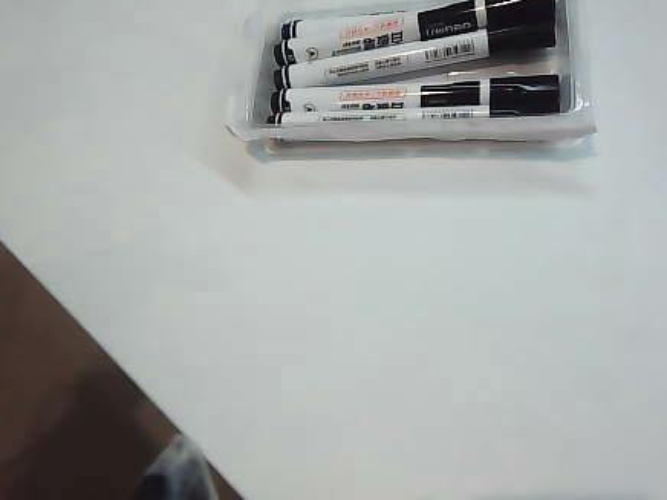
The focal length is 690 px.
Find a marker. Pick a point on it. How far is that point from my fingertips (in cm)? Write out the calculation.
Where the fingertips would meet: pixel (176, 474), depth ~ 9.6 cm
Marker: pixel (312, 38), depth ~ 38.2 cm
Forward = object depth - fingertip depth = 38.2 - 9.6 = 28.6 cm
Right of the fingertips ~ 4.8 cm
Down from the fingertips ~ -12.8 cm
Total distance = sqrt(forward**2 + right**2 + down**2) = sqrt(28.6**2 + 4.8**2 + (-12.8)**2) = 31.7 cm
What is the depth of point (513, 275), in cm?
31.2
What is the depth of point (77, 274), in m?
0.381
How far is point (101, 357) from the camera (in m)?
0.356
